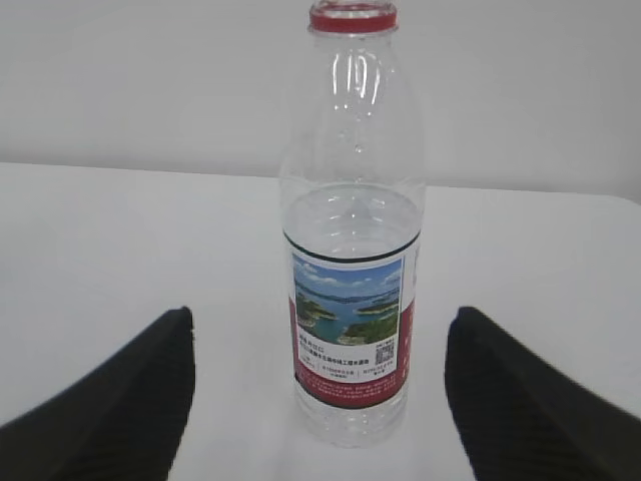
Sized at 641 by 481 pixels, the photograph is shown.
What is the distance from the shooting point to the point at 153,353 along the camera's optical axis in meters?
0.092

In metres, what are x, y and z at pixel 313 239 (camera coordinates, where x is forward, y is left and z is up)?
(0.201, 0.004, -0.007)

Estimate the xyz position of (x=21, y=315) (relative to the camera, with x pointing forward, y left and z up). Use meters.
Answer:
(0.361, 0.220, -0.068)

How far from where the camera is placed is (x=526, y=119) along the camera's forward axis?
478 millimetres

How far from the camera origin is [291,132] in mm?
523

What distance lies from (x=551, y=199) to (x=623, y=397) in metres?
0.238

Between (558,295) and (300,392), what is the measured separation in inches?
8.58

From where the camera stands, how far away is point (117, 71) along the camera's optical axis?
0.516m

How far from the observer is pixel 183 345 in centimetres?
10.8

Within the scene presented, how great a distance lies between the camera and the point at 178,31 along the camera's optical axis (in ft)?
1.583

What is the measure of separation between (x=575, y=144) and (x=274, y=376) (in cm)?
37.1

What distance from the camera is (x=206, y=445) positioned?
10.61 inches

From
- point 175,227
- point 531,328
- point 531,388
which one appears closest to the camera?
point 531,388

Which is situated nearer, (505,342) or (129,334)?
(505,342)

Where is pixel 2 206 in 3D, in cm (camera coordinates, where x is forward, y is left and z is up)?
(49.6, 32.1, 1.5)

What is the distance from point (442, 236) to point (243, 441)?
24.8cm

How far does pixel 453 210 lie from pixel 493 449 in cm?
39.9

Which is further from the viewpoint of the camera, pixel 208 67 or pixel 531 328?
pixel 208 67

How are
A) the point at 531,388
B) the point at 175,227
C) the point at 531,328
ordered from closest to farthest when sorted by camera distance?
the point at 531,388, the point at 531,328, the point at 175,227

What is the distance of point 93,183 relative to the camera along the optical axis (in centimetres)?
53.5

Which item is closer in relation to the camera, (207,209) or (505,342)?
(505,342)

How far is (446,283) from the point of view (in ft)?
1.256

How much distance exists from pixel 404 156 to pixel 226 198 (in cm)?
18.9
